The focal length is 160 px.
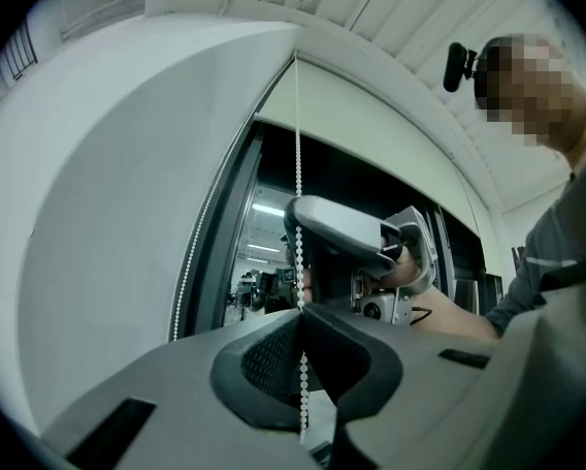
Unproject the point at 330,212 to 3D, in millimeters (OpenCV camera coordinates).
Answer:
(28, -17, 114)

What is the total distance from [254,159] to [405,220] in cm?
37.3

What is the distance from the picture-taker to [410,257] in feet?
0.445

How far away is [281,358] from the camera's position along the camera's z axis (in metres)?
0.076

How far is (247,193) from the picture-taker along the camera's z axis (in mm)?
360

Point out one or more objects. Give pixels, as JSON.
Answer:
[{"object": "bead chain", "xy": [298, 177]}, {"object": "pale roller blind", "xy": [382, 124]}]

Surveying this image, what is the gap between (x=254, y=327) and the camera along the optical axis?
0.243ft

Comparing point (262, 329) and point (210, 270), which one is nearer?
point (262, 329)

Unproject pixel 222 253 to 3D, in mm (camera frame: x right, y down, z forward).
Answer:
(-140, 37, 294)

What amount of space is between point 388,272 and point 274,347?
12.4cm

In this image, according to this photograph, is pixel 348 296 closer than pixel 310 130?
Yes

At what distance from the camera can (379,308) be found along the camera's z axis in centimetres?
13.0

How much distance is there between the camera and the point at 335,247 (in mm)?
121

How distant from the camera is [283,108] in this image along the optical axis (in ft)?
1.285

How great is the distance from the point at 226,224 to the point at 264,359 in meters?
0.290

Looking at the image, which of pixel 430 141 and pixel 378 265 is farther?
pixel 430 141

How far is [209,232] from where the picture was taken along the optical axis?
28.7 centimetres

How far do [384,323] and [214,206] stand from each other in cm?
31.7
